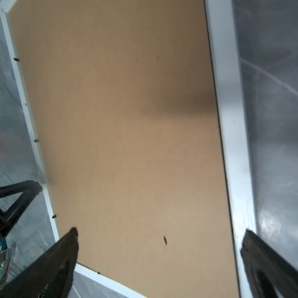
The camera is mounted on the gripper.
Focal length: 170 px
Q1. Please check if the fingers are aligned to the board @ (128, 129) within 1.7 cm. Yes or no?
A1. No.

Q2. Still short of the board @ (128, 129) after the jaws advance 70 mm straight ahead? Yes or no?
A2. Yes.

